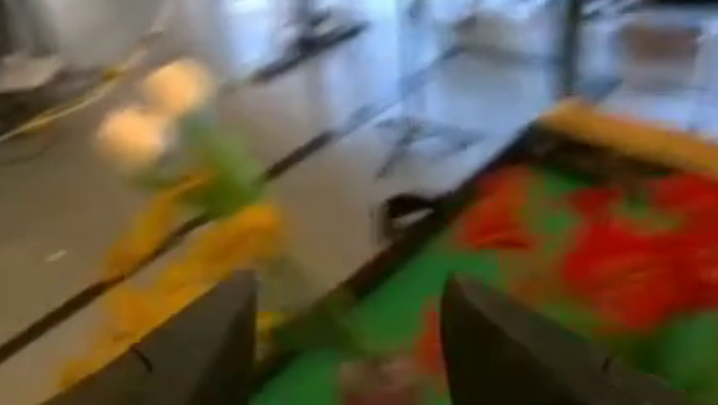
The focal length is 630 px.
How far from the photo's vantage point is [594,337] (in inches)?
22.91

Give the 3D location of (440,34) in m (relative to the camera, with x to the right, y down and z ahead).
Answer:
(0.428, -0.906, 3.458)

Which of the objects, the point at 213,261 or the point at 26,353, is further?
the point at 26,353

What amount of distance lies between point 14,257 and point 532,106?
2.156 metres

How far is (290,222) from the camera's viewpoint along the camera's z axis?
88.65 inches

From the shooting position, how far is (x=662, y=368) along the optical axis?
550 millimetres

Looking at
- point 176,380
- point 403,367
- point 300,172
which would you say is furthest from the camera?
point 300,172

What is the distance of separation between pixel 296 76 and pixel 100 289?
1605mm

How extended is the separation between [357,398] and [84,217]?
2.181 metres

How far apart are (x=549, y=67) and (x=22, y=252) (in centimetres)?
241.1

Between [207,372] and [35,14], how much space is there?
3.736m

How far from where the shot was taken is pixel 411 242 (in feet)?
2.252

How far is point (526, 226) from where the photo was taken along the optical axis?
712 mm

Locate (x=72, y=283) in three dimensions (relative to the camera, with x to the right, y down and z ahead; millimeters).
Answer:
(-976, 276, 2049)

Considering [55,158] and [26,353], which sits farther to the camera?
[55,158]

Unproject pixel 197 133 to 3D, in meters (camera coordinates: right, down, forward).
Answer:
(-0.095, -0.040, 0.360)

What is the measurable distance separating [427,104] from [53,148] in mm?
1749

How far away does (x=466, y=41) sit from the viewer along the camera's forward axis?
336.6cm

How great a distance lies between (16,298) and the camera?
1997 mm

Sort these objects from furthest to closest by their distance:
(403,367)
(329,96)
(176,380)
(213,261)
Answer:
1. (329,96)
2. (403,367)
3. (213,261)
4. (176,380)

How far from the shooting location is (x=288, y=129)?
279.6 cm

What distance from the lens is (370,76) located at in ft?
10.307

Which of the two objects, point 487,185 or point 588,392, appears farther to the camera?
point 487,185
